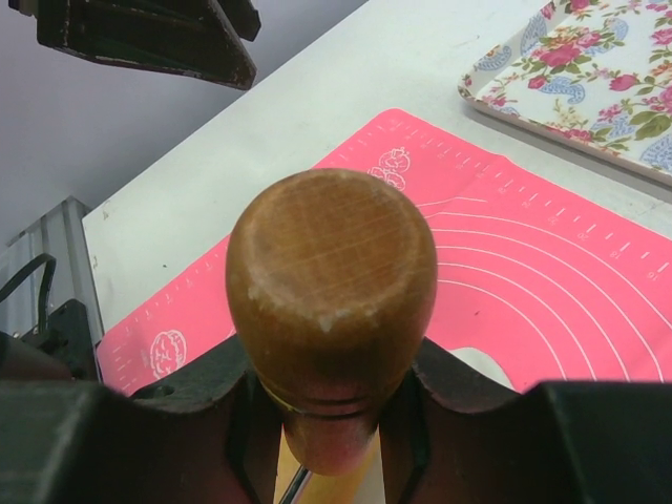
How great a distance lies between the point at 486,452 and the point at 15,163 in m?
0.578

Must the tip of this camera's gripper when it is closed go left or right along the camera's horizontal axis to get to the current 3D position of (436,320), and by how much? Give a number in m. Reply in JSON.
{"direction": "right", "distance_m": 0.055}

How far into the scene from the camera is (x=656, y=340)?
0.193 meters

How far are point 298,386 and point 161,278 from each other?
331 millimetres

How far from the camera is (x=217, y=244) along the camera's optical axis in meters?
0.367

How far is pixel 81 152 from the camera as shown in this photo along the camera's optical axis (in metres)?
0.510

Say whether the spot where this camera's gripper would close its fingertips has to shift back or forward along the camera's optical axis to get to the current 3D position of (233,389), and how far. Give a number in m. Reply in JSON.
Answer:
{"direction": "back", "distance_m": 0.074}

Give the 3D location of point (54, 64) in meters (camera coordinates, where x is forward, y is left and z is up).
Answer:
(0.453, 0.281, 0.187)

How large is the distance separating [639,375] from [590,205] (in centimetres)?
9.8

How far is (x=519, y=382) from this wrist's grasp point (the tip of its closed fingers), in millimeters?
111

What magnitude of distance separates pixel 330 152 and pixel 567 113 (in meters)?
0.178

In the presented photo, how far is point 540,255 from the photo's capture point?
241 millimetres

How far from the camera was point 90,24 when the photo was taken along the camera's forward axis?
184 millimetres

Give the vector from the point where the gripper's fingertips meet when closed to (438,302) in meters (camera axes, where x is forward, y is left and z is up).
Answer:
(0.100, -0.057, -0.010)

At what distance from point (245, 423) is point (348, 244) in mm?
43

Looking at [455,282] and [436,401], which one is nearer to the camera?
[436,401]

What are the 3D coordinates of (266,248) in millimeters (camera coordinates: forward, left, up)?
(64, 10, 1)

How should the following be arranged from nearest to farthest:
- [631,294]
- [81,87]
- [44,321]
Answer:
[631,294] < [44,321] < [81,87]

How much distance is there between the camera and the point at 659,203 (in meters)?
0.230

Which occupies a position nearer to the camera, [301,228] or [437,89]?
[301,228]

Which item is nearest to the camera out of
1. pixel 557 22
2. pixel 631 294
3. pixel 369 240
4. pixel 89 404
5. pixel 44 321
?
pixel 89 404

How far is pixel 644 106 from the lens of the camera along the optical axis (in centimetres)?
26.7

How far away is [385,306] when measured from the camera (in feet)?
0.202

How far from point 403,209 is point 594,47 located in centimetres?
33.2

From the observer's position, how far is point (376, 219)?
0.214 ft

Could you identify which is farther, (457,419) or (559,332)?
(559,332)

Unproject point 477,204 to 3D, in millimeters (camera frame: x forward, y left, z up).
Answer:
(279, -87, 29)
